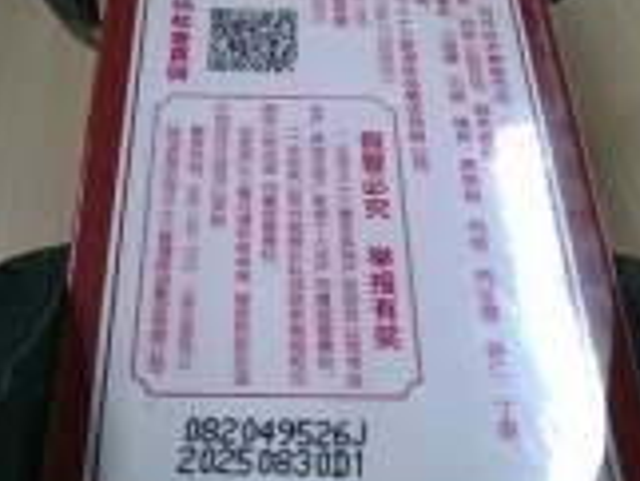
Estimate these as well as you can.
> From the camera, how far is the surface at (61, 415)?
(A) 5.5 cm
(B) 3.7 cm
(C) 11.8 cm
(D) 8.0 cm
D
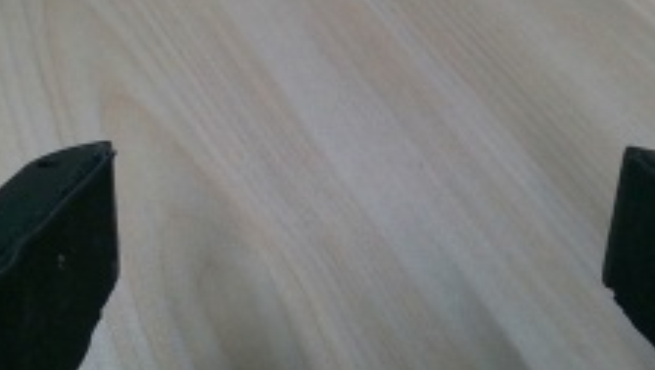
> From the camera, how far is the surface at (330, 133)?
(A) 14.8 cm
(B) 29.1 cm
A
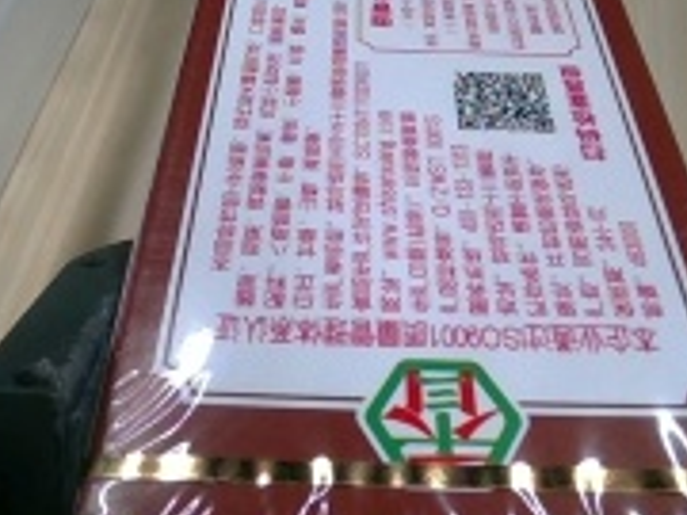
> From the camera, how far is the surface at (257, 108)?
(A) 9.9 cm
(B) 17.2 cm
A
